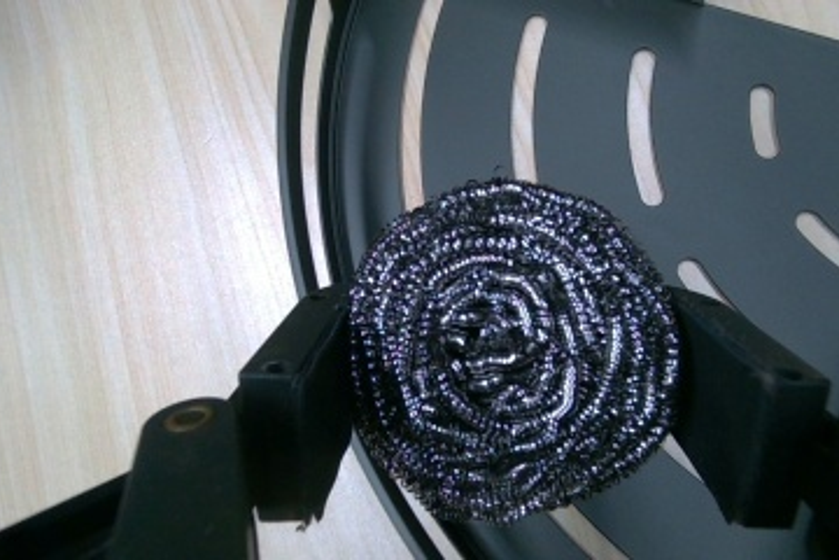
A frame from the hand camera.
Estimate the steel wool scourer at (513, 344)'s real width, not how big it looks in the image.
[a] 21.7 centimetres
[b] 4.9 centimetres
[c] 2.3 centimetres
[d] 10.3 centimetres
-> b
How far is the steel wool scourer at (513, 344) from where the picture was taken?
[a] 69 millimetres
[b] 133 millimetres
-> a
